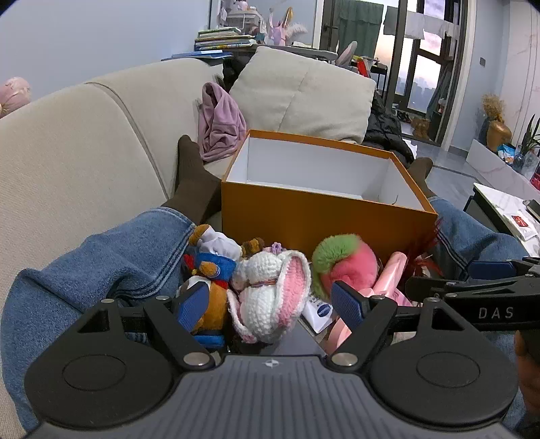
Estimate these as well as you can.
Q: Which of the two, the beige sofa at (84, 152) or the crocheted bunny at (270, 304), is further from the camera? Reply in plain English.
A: The beige sofa, it's more distant.
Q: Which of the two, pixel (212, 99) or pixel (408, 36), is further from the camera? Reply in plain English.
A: Pixel (408, 36), it's more distant.
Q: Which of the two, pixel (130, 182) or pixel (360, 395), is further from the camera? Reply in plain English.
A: Pixel (130, 182), it's more distant.
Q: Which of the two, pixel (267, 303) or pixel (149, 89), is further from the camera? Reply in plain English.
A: Pixel (149, 89), it's more distant.
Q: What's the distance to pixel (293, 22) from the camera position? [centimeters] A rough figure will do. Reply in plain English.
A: Roughly 179 cm.
